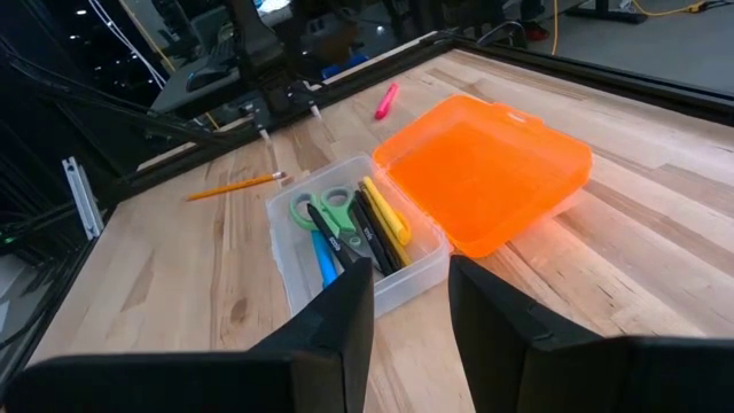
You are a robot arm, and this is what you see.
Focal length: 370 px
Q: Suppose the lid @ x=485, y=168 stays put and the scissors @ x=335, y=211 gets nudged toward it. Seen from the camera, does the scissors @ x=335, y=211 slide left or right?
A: right
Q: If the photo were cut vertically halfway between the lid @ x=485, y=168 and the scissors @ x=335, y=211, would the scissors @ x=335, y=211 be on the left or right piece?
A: left
